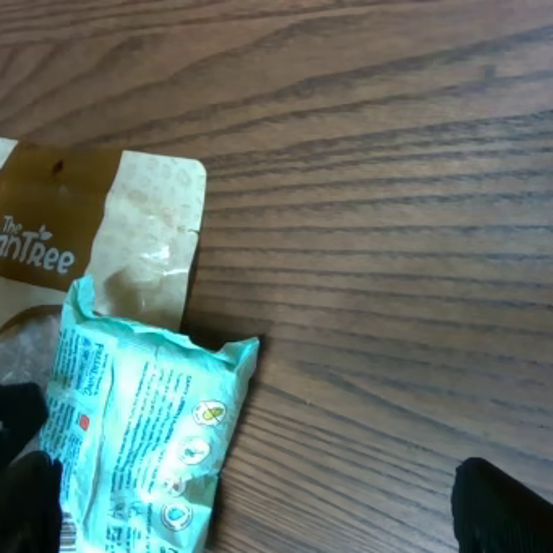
Would the left-right distance between the tan snack pouch and the packet at (145,391) start shrinking if the tan snack pouch rolled toward the left of the picture? no
In normalised coordinates running from -1 at the left edge to +1 at the right edge, is the packet at (145,391)'s horizontal coordinate negative or positive? negative
From the camera's view, which way, left or right, would the gripper need to slide to meet the tan snack pouch? left
Cutting away the image from the bottom up, is the packet at (145,391) gone before the tan snack pouch? yes
